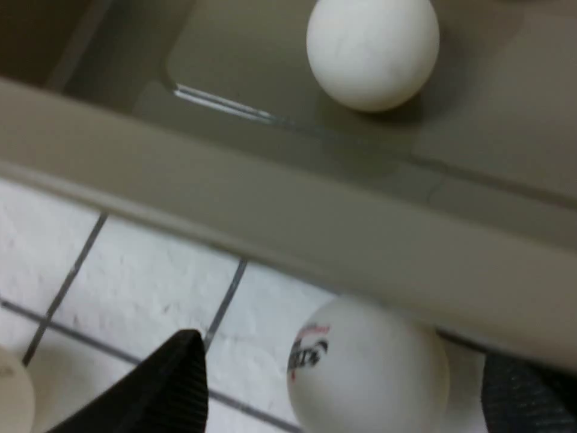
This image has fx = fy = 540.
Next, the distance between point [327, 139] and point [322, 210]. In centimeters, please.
Looks like 11cm.
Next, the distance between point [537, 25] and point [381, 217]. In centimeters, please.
Looks like 15cm.
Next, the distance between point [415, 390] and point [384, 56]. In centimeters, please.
Looks like 9cm.
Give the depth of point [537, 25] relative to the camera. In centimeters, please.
About 19cm.
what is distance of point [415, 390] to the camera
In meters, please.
Looks like 0.12m.
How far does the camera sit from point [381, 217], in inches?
Approximately 3in.
